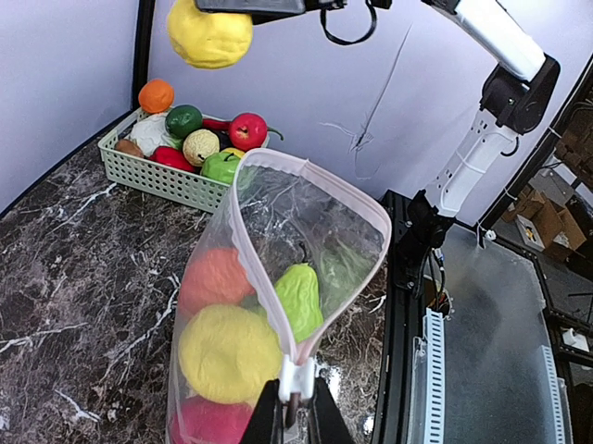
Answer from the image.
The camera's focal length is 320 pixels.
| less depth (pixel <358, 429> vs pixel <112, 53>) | pixel <358, 429> |
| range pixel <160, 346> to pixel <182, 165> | 323 mm |
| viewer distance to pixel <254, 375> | 187 mm |
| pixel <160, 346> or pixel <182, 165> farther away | pixel <182, 165> |
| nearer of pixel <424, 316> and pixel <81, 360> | pixel <81, 360> |
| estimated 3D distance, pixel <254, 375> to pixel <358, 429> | 282 mm |
